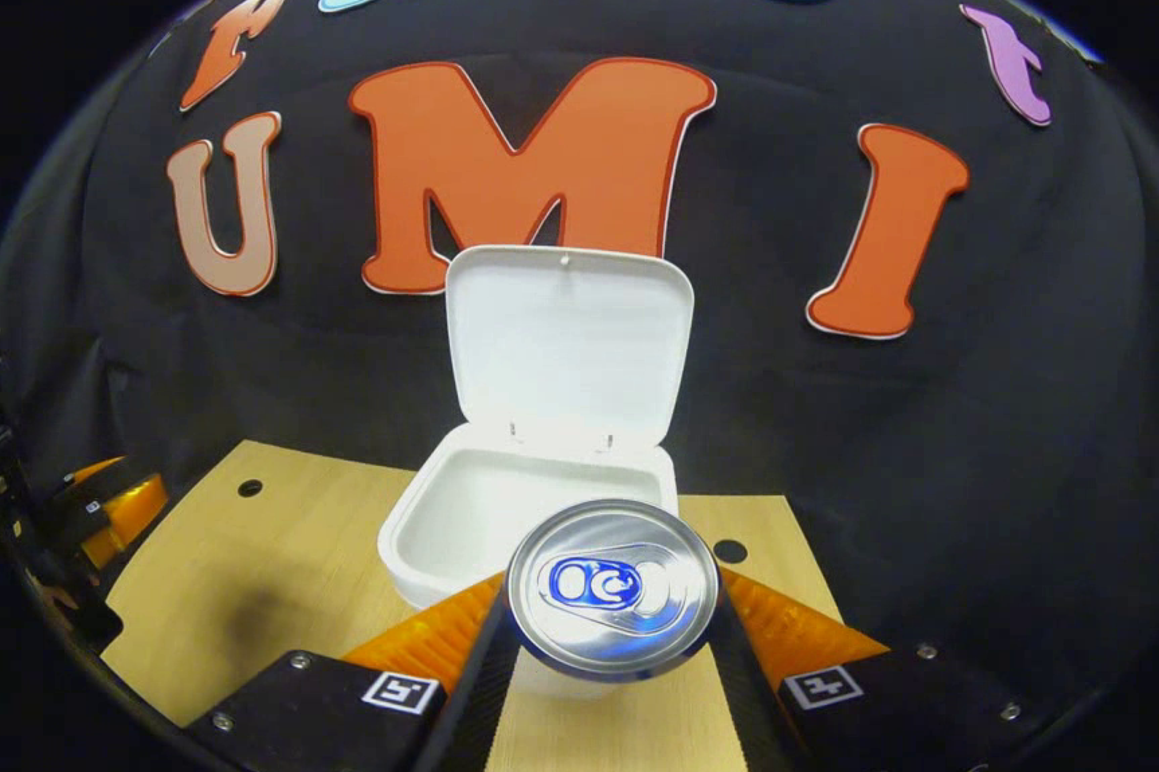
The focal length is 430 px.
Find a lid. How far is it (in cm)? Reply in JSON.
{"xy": [568, 318], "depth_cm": 31.1}
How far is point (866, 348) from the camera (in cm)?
46.1
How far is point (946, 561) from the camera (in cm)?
54.6
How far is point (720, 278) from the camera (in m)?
0.414
